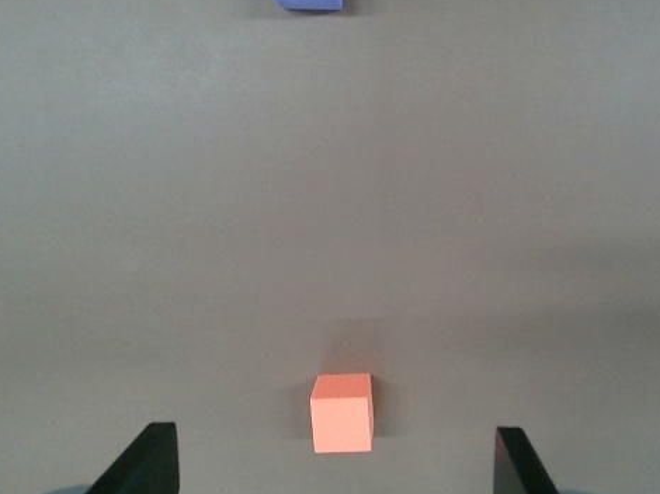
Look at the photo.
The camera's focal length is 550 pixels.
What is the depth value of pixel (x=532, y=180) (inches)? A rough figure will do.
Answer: I'd say 22in.
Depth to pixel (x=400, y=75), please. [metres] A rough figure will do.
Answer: About 0.55m.
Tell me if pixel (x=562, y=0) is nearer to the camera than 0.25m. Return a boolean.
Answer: False
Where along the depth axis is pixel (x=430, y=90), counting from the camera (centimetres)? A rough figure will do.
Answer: Estimated at 54cm.
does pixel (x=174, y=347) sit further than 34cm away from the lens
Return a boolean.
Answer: True
